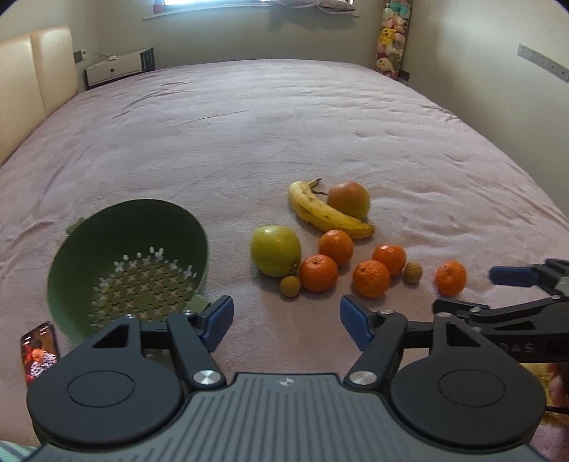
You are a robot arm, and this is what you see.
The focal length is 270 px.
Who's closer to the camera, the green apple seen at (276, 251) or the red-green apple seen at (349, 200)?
the green apple
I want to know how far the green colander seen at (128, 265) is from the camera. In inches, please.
12.5 in
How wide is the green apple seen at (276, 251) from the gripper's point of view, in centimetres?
6.1 cm
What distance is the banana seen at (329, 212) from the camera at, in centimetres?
36.4 cm
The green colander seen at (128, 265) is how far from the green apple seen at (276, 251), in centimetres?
20.6 cm
